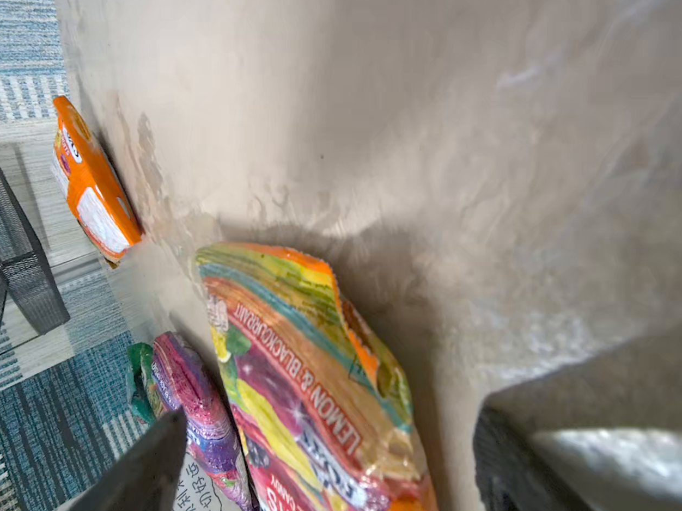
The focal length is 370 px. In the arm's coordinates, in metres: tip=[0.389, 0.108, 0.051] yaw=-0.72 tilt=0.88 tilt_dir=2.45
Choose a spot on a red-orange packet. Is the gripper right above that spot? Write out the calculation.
Red-orange packet: pixel (322, 397)
Going straight down, the gripper lands at: (378, 387)
Error right in the image ≈ -0.013 m
Error up in the image ≈ -0.007 m
Image right, in the arm's axes = (cos(yaw), sin(yaw)) = (cos(-0.72), sin(-0.72)) = (0.752, -0.659)
Image up, in the arm's axes = (-sin(yaw), cos(yaw)) = (0.659, 0.752)
Move = error right · image right + error up · image up = -0.013 · (0.752, -0.659) + (-0.007) · (0.659, 0.752) = (-0.014, 0.003) m
Goal = tip + move = (0.389, 0.108) + (-0.014, 0.003) = (0.375, 0.111) m
Length of the move = √((-0.014)² + 0.003²) = 0.014 m
Lined up (within 0.02 m)? 0.014 < 0.02, so yes
